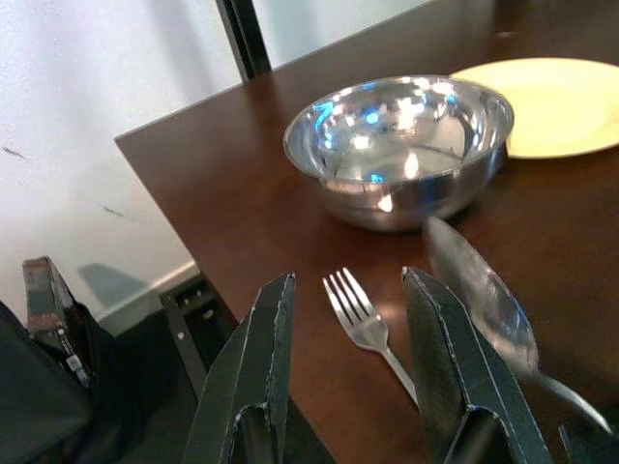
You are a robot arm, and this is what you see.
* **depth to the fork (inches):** 10
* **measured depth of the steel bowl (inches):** 13
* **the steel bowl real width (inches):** 6
